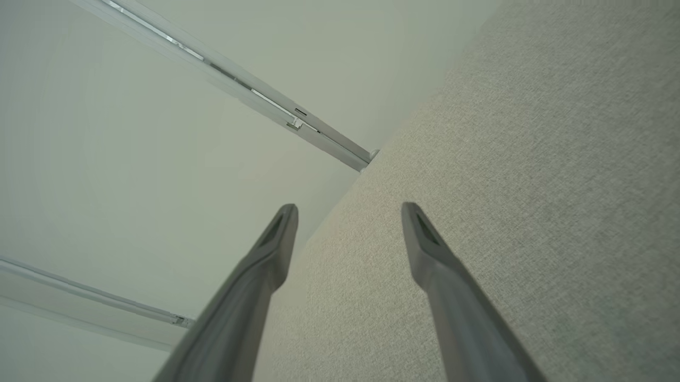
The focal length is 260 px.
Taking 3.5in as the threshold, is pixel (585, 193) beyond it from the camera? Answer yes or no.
Yes
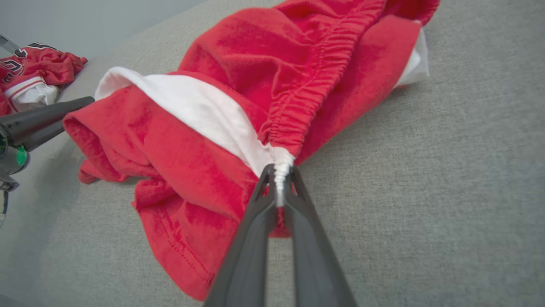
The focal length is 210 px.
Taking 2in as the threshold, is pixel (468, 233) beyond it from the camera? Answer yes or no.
Yes
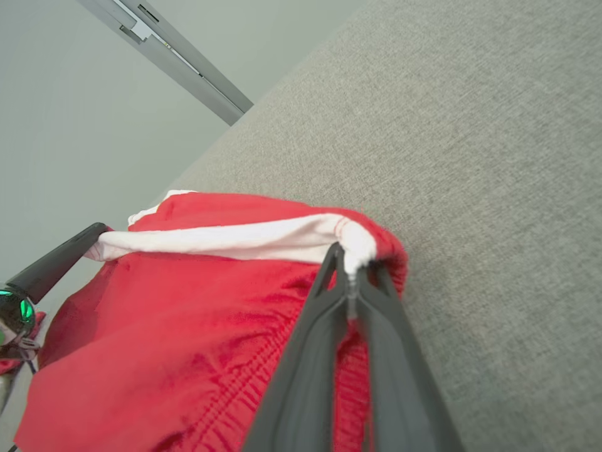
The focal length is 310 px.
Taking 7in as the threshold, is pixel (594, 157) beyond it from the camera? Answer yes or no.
No
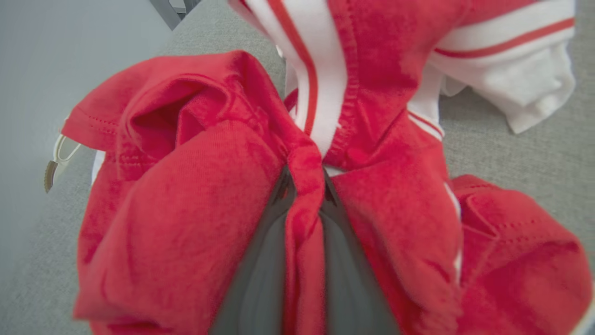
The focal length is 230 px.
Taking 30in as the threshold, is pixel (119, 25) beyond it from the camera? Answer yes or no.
No
